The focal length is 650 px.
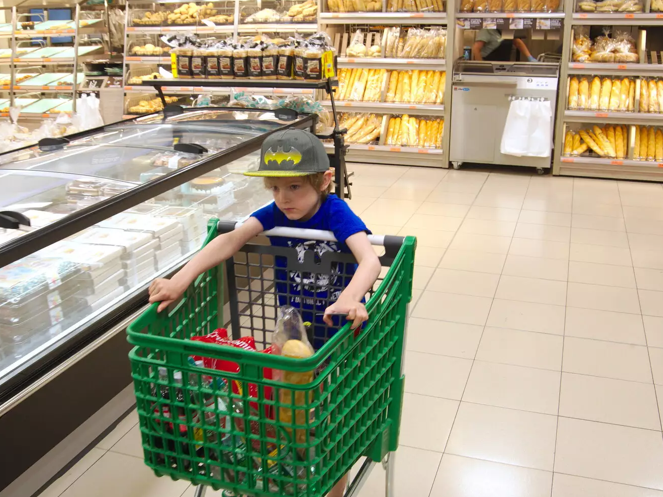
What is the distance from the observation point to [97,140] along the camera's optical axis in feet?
10.8

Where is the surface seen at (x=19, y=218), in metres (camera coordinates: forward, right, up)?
(2.04, -0.99, 0.10)

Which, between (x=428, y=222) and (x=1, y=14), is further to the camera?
(x=1, y=14)

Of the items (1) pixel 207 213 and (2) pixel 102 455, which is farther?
(1) pixel 207 213

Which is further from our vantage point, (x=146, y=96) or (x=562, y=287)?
(x=146, y=96)

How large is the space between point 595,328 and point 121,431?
2.39m

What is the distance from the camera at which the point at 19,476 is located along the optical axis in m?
2.03

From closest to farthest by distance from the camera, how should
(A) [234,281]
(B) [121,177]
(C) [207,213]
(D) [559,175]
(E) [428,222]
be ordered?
(A) [234,281]
(B) [121,177]
(C) [207,213]
(E) [428,222]
(D) [559,175]

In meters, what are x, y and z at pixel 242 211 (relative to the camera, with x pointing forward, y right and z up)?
(3.69, -0.51, 0.21)

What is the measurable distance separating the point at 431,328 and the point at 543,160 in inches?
149

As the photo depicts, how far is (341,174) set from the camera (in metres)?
4.26

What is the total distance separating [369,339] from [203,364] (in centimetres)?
36

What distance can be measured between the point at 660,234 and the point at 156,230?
12.4 feet

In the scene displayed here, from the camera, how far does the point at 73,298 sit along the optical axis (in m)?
2.47

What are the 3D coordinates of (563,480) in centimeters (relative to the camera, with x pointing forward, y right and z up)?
(229, 81, -81)

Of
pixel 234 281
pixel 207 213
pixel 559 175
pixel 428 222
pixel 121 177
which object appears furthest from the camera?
pixel 559 175

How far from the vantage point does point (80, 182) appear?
2.66m

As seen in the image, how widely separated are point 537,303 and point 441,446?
152 cm

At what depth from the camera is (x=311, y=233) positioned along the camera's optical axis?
166 centimetres

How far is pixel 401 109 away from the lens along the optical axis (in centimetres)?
707

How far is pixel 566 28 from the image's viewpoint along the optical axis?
20.8 feet

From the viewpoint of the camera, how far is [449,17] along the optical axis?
6627 mm

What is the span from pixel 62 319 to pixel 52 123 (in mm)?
2873
